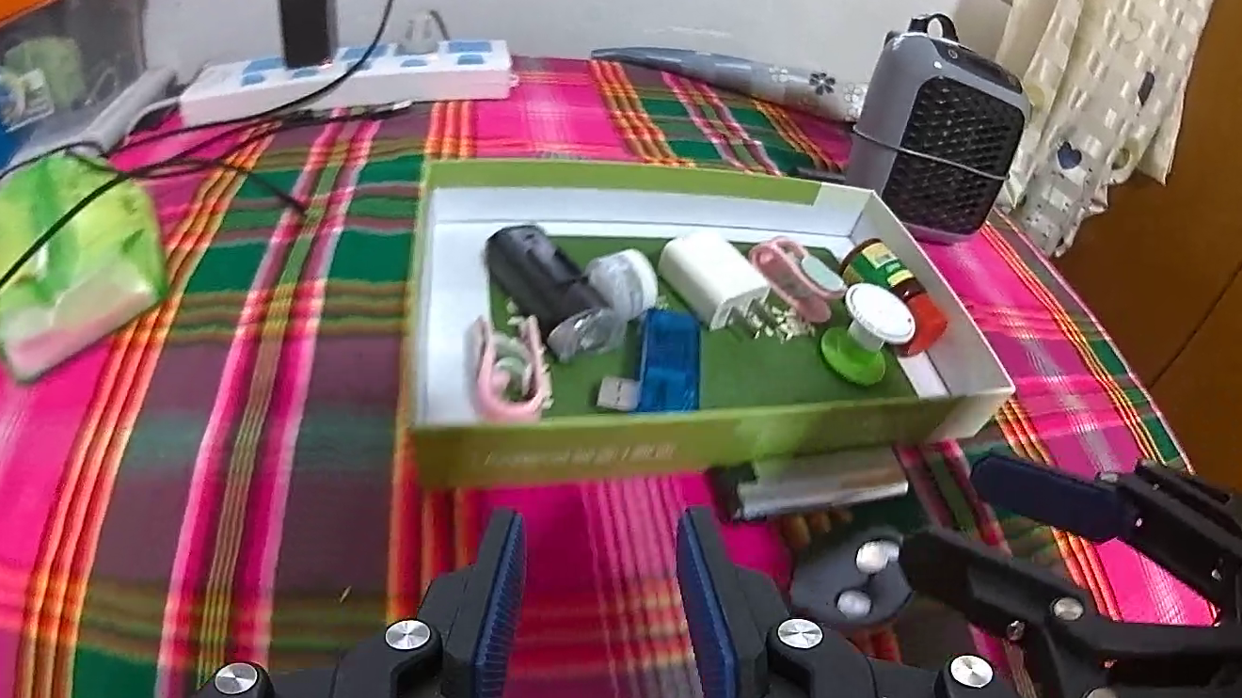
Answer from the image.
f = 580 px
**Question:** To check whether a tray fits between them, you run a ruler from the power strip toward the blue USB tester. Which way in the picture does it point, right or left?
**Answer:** Right

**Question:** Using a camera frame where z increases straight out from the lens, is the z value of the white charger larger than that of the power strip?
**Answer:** No

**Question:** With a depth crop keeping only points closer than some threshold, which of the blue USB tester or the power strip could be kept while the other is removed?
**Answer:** The blue USB tester

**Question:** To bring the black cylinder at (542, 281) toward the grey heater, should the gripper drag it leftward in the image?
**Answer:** No

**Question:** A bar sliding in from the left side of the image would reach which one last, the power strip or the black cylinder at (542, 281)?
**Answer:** The black cylinder

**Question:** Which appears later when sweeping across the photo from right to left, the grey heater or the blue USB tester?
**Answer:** The blue USB tester

